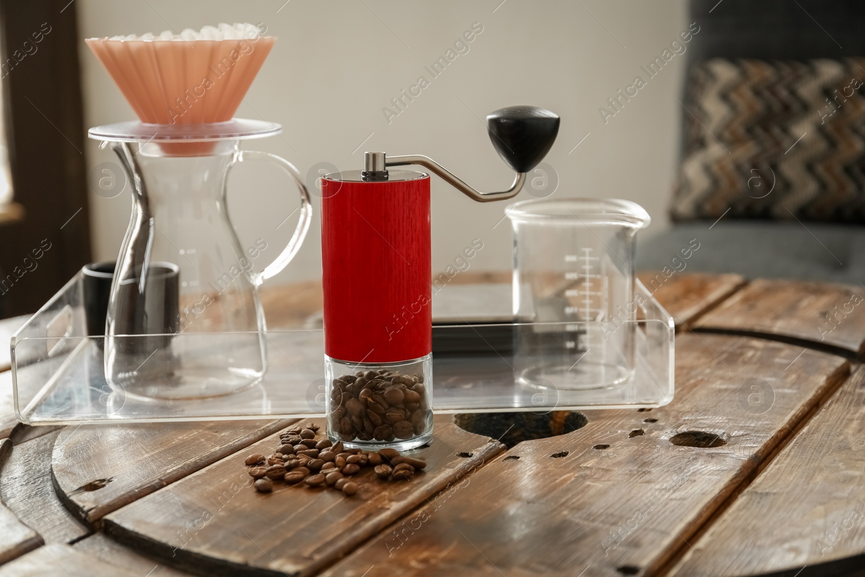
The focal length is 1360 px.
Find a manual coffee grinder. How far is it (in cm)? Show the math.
Location: (396, 283)
Edge pixels: (334, 441), (500, 109)
Span in the image = √((500 − 334)² + (441 − 109)²) = 371 px
Real span ≈ 18.7 cm
Distance from the camera = focal length × real span ÷ span in the image = 1360 × 18.7 ÷ 371 = 68.5 cm
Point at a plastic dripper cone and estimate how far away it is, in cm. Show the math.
Location: (181, 76)
Edge pixels: (109, 73), (254, 78)
Span in the image = √((254 − 109)² + (78 − 73)²) = 145 px
Real span ≈ 7.9 cm
Distance from the camera = focal length × real span ÷ span in the image = 1360 × 7.9 ÷ 145 = 74.1 cm
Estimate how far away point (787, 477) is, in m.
0.67
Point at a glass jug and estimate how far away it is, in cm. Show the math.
Location: (187, 265)
Edge pixels: (184, 398), (192, 128)
Span in the image = √((192 − 184)² + (398 − 128)²) = 270 px
Real span ≈ 15.3 cm
Distance from the camera = focal length × real span ÷ span in the image = 1360 × 15.3 ÷ 270 = 77.1 cm
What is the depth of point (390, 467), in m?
0.67
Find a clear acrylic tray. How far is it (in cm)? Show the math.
Location: (301, 367)
Edge pixels: (15, 377), (670, 362)
Span in the image = √((670 − 15)² + (377 − 362)²) = 655 px
Real span ≈ 38.4 cm
Distance from the camera = focal length × real span ÷ span in the image = 1360 × 38.4 ÷ 655 = 79.7 cm
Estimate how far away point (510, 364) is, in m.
0.83
